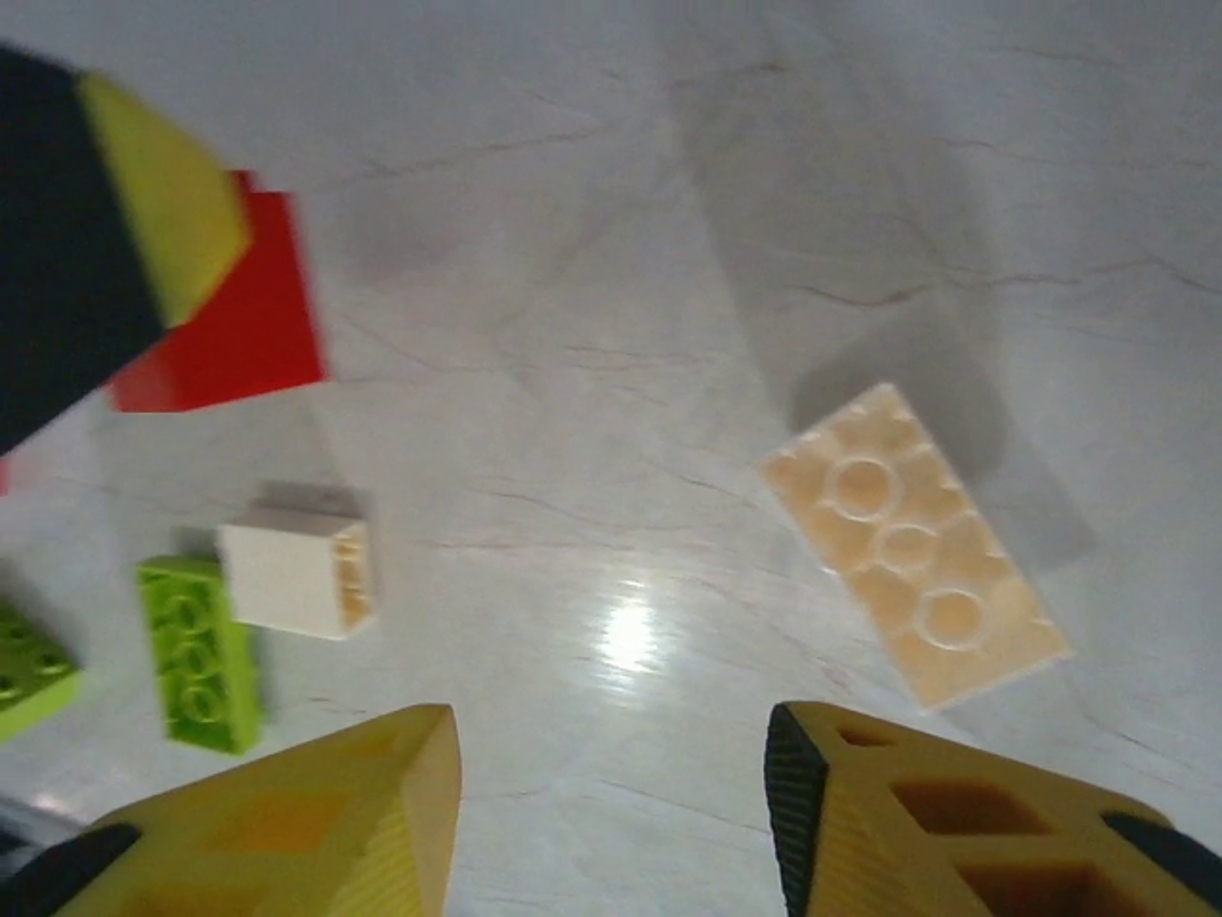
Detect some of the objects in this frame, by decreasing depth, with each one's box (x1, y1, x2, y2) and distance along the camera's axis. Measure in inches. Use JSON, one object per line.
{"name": "green toy brick", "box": [137, 556, 262, 755], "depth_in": 9.4}
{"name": "beige toy brick", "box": [220, 506, 372, 640], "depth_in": 8.2}
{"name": "beige toy brick", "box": [764, 384, 1069, 707], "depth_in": 5.8}
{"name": "red block", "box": [109, 174, 327, 413], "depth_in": 5.7}

